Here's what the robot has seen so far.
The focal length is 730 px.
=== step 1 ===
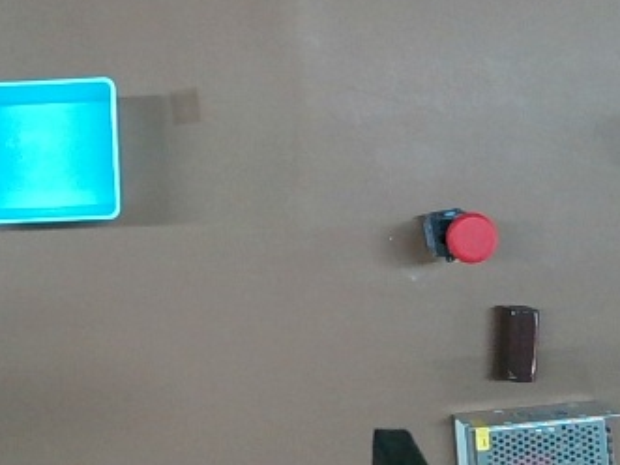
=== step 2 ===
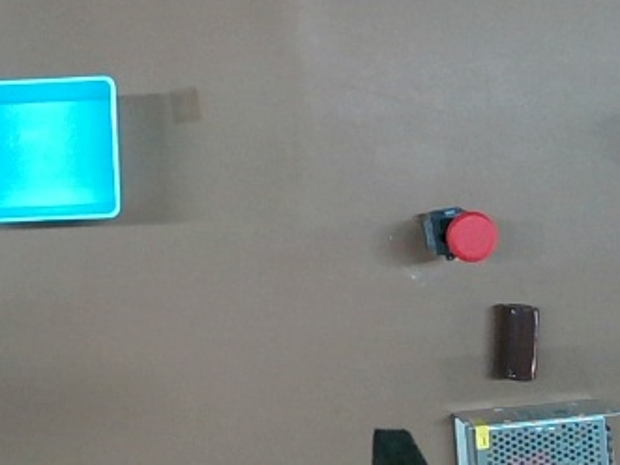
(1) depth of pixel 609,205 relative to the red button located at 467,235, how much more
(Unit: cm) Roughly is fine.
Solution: 10
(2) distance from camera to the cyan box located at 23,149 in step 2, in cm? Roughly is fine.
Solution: 59
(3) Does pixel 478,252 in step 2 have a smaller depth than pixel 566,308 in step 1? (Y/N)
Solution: Y
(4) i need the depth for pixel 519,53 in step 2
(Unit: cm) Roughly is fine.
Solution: 65
